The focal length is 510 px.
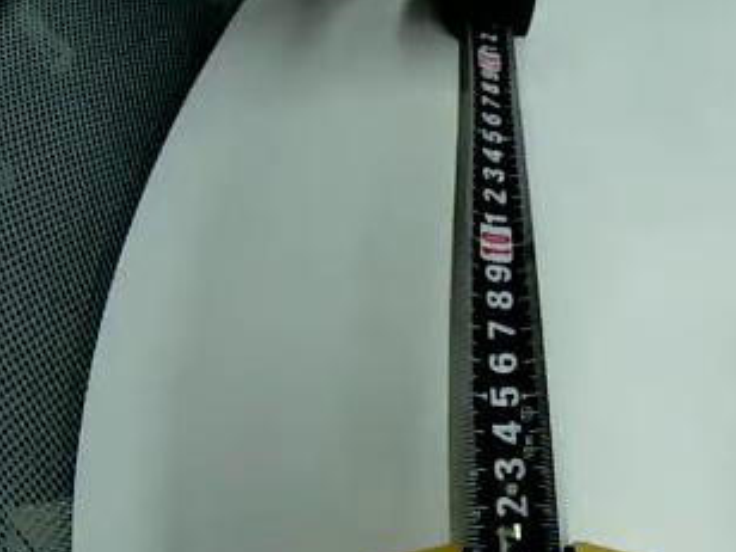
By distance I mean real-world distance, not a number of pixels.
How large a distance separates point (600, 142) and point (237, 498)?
187 mm

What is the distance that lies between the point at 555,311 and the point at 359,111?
123 millimetres

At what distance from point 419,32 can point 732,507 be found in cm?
24.5

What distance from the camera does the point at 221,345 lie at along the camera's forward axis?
0.592 feet

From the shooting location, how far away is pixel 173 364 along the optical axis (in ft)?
0.60

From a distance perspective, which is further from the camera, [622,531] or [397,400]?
[397,400]

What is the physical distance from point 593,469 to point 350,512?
0.246 ft

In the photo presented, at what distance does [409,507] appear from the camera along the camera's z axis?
0.14 meters

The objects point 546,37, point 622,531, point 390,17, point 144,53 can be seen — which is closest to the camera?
point 622,531

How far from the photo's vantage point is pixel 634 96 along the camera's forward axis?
0.19m

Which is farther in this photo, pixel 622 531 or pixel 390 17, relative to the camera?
pixel 390 17

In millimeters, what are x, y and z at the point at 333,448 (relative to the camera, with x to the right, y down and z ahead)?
(-13, 53, 154)

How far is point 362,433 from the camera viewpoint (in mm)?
153

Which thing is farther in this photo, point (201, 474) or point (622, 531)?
point (201, 474)

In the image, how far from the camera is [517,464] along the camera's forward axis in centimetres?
11.6

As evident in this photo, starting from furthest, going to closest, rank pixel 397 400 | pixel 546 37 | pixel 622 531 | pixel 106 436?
pixel 546 37 → pixel 106 436 → pixel 397 400 → pixel 622 531

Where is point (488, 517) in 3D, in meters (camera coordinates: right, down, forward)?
(0.026, 0.058, 0.109)

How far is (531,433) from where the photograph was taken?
0.393 feet

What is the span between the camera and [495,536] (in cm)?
10.6

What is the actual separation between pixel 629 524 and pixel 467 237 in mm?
103

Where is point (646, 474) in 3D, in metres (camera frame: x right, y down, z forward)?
(0.079, 0.060, 0.124)

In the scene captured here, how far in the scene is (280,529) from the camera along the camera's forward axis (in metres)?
0.15

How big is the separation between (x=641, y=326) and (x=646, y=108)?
10.1cm
